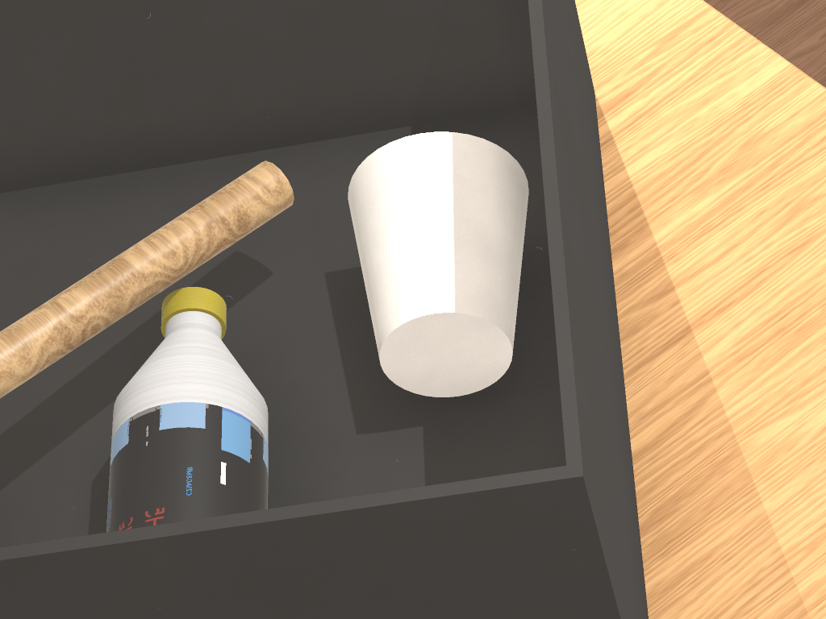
Question: If I drew a straight line from the cup seen at [441, 258] to point [491, 347], how long would it be? Use m.
Answer: 0.05 metres

Question: What's the range from the camera to point [542, 12]? Use m.
Answer: 1.07 metres

Question: From this vantage point, how far off is the cup seen at [441, 258]? Use m.
Answer: 1.19 metres

Question: camera to point [188, 242] distance pls
Use m.
Answer: 1.23 metres

Question: From the camera, how far is point [35, 195]? Use m.
Answer: 1.38 metres

Question: What's the range from the camera to point [196, 222]? Use m.
Answer: 1.24 metres

Question: Estimate depth: point [491, 347]. Use m.
Answer: 1.20 metres

Question: What depth would a depth sensor at the camera report for point [314, 22]? Use m.
Answer: 1.30 metres

